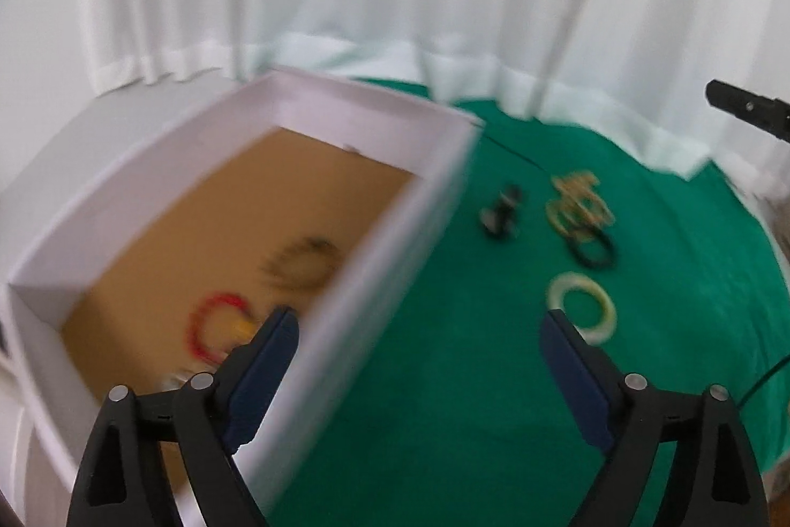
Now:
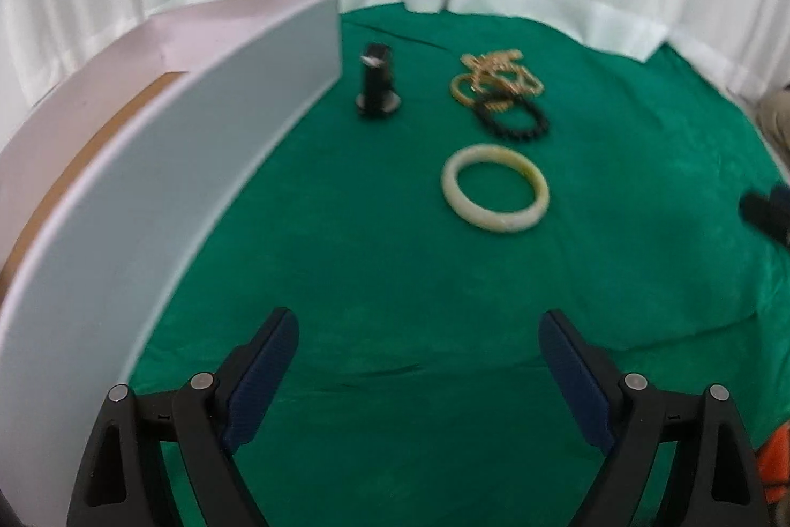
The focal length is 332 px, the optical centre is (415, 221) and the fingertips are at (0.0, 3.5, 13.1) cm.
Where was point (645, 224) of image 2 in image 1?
[672, 339]
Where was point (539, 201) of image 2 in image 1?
[609, 323]
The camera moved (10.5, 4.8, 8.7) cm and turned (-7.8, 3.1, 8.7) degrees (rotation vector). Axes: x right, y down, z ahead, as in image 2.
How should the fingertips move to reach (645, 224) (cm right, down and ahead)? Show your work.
In image 1: (672, 339)
Lens distortion: too large to triangulate
Depth ≈ 22.0 cm
Right of the camera ≈ 18.5 cm
Down from the camera ≈ 0.3 cm
From the fingertips = (right, down, depth) − fingertips = (18.5, 0.3, 22.0) − (0.0, 3.5, 13.1) = (18.5, -3.2, 8.9) cm
Between the fingers? no
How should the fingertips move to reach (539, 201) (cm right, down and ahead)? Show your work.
In image 1: (609, 323)
Lens distortion: too large to triangulate
Depth ≈ 21.7 cm
Right of the camera ≈ 8.5 cm
Down from the camera ≈ -1.3 cm
From the fingertips = (right, down, depth) − fingertips = (8.5, -1.3, 21.7) − (0.0, 3.5, 13.1) = (8.5, -4.8, 8.6) cm
Between the fingers? no
